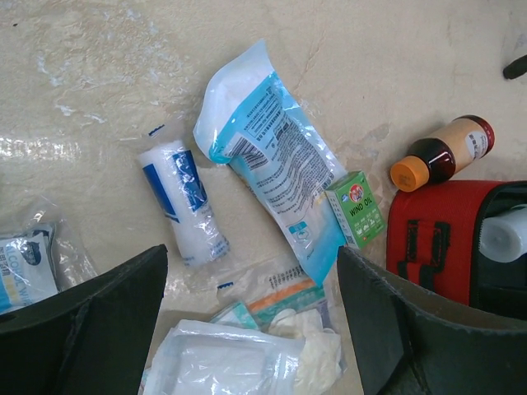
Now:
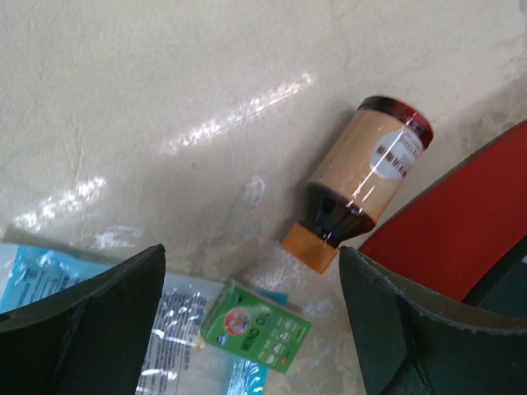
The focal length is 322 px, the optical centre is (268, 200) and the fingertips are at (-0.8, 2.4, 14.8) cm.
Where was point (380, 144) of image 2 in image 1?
[471, 133]
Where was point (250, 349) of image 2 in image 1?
[354, 216]
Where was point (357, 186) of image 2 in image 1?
[457, 147]
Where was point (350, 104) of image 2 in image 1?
[443, 120]
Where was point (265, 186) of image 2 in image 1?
[390, 133]
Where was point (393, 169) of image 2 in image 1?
[473, 149]
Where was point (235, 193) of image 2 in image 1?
[374, 126]
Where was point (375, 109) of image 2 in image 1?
[471, 119]
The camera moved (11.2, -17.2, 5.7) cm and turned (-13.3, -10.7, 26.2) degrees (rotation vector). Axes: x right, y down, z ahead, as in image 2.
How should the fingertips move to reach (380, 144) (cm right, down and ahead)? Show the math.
Match in image 1: (471, 133)
Lens distortion: small
Corrected for the turn = (471, 133) rotated by (13.3, 10.7, -26.2) degrees = (512, -93)
Disparity in y = -93 - 144 = -237 px
Pixels from centre = -93 - 200 = -293 px
Depth = (focal length * move down - pixels from centre * move ahead) / disparity = (322 * (-17.2) - (-293) * 5.7) / (-237) = (-5538.4 - (-1670.1)) / (-237) = -3868.3 / (-237) = 16.3 cm
Right of the camera = (x - centre x) * depth / focal length = (380 - 268) * 16.3 / 322 = 5.7 cm
Down from the camera = (y - centre y) * depth / focal length = (144 - 200) * 16.3 / 322 = -2.8 cm
From the fingertips = (right, down, depth) - fingertips = (5.7, -2.8, 16.3) - (-0.8, 2.4, 14.8) = (6.5, -5.2, 1.5) cm
Would closing now pinch that exact spot? no
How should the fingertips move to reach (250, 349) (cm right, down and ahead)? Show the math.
Match in image 1: (354, 216)
Lens distortion: small
Corrected for the turn = (354, 216) rotated by (13.3, 10.7, -26.2) degrees = (405, 83)
Disparity in y = 83 - 349 = -266 px
Pixels from centre = 83 - 200 = -117 px
Depth = (focal length * move down - pixels from centre * move ahead) / disparity = (322 * (-17.2) - (-117) * 5.7) / (-266) = (-5538.4 - (-666.9)) / (-266) = -4871.5 / (-266) = 18.3 cm
Right of the camera = (x - centre x) * depth / focal length = (250 - 268) * 18.3 / 322 = -1.0 cm
Down from the camera = (y - centre y) * depth / focal length = (349 - 200) * 18.3 / 322 = 8.5 cm
From the fingertips = (right, down, depth) - fingertips = (-1.0, 8.5, 18.3) - (-0.8, 2.4, 14.8) = (-0.2, 6.1, 3.5) cm
Would closing now pinch that exact spot? no
